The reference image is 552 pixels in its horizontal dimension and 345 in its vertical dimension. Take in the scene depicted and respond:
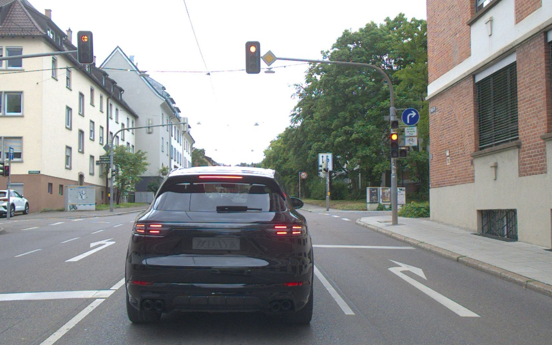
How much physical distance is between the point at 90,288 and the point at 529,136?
10.4 meters

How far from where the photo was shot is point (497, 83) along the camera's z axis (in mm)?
15295

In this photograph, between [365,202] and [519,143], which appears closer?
[519,143]

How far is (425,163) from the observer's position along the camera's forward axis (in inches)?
1823

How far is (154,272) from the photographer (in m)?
5.28

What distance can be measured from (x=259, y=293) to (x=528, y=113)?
1040 cm

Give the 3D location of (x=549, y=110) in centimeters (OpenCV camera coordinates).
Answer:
(598, -130, 1238)

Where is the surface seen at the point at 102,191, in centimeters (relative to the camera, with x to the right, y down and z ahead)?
(-1382, 142, 4424)

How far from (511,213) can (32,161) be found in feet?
102

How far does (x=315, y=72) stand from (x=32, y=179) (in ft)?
75.8

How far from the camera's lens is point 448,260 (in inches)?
453

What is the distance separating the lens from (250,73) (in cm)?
1937

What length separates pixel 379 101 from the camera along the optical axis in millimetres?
42376

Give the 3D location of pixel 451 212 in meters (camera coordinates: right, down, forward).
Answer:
(5.65, 1.22, 18.16)

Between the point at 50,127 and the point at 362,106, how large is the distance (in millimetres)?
22460

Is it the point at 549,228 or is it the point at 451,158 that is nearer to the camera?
the point at 549,228

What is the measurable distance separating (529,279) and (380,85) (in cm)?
3546

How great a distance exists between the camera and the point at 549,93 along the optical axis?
12.4 metres

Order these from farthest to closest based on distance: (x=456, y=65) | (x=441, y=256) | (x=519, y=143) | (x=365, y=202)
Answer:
(x=365, y=202), (x=456, y=65), (x=519, y=143), (x=441, y=256)

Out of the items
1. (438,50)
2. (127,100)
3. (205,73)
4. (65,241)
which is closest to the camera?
(65,241)

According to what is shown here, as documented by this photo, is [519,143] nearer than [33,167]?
Yes

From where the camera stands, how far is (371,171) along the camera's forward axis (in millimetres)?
44221

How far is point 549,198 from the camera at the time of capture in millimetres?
12280
